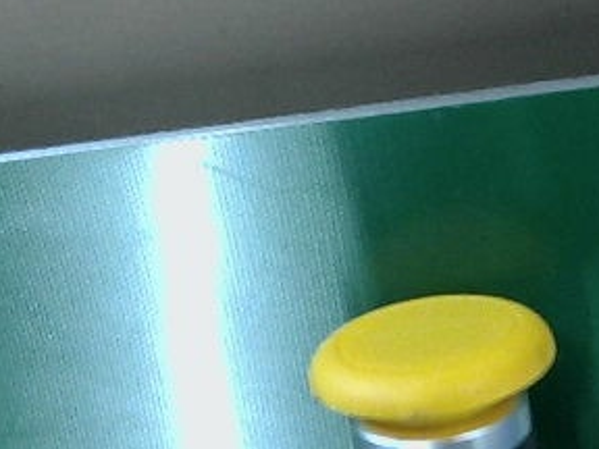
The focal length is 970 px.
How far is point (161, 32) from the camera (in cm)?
24.4
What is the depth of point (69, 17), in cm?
24.6
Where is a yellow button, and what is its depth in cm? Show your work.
Location: (433, 360)
Endpoints: (313, 361), (552, 361)
Span in pixels = 552 - 313 = 239 px
True span ≈ 4.0 cm
Distance from the camera = focal length · true span / span in pixels = 970 · 4.0 / 239 = 16.2 cm
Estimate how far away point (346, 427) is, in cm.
18.1
